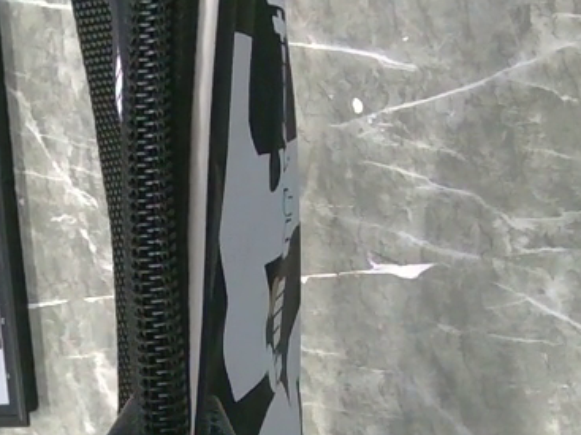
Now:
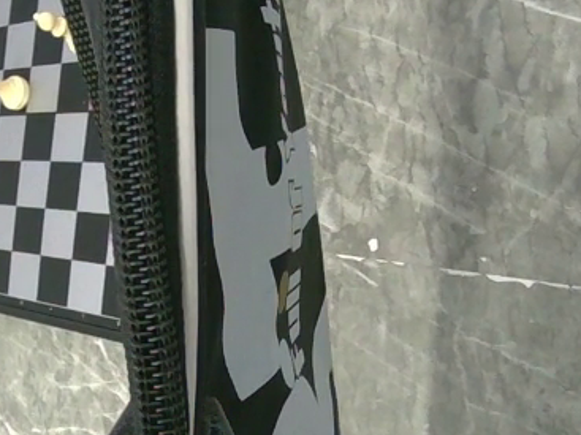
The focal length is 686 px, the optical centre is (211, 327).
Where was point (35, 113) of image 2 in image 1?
out of view
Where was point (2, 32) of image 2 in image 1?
out of view
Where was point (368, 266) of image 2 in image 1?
hidden
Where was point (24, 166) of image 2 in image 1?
out of view
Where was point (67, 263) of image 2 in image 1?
out of view
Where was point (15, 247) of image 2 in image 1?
out of view
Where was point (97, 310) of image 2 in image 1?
out of view
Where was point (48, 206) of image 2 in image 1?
out of view
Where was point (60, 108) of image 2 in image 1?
out of view
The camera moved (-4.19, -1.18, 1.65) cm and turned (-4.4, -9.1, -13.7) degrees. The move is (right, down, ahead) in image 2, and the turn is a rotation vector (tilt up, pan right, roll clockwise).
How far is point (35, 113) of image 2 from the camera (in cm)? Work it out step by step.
Same point in image 1: out of view, so can't triangulate
Depth by eye ≈ 52.5 cm
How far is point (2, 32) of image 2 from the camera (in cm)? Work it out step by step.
Same point in image 1: out of view, so can't triangulate
Depth by eye ≈ 55.0 cm
